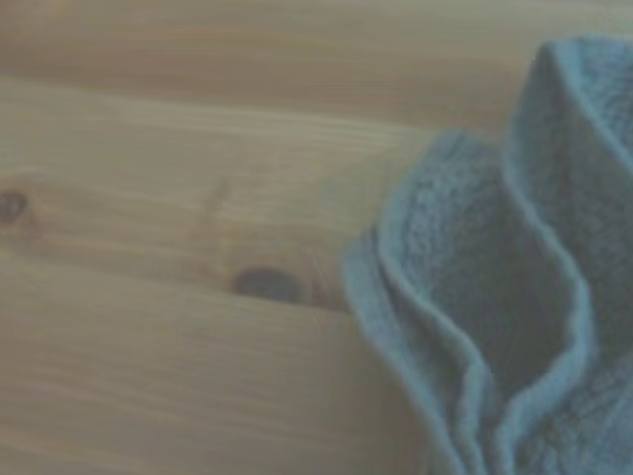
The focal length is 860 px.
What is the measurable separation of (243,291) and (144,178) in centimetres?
4.7

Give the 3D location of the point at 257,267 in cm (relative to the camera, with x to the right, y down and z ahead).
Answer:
(-1.7, 0.8, 24.1)

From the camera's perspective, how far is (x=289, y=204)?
0.807ft

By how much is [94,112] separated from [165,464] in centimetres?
10.7

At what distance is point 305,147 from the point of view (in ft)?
0.822

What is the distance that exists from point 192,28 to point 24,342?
0.107 m

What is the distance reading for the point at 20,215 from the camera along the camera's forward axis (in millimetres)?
253

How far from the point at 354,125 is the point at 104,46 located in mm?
83

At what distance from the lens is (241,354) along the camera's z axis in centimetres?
23.5

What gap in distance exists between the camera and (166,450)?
9.03 inches

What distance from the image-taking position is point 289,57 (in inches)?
10.22

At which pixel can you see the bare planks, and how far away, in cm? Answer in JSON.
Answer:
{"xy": [115, 201], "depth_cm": 25.2}

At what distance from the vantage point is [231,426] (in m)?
0.229

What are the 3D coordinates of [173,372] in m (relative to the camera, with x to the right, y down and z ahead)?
(-0.039, 0.037, 0.235)

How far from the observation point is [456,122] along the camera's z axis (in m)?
0.248
